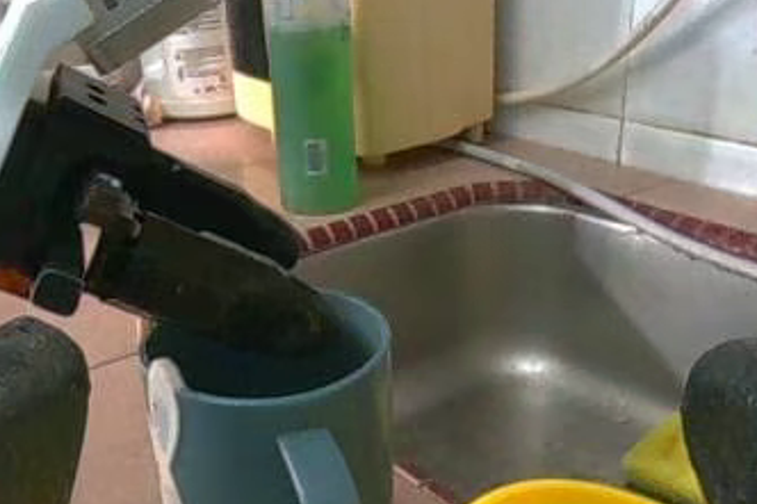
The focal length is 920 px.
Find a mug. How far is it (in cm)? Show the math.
Position in the image: (274, 464)
Endpoints: (161, 475), (388, 451)
Span in the image = sqrt((388 - 161)^2 + (475 - 451)^2) = 228 px
Real span: about 6.9 cm
Depth = focal length * real span / span in the image = 920 * 6.9 / 228 = 27.8 cm
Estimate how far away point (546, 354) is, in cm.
73.0
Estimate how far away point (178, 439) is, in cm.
26.5
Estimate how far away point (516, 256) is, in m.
0.717
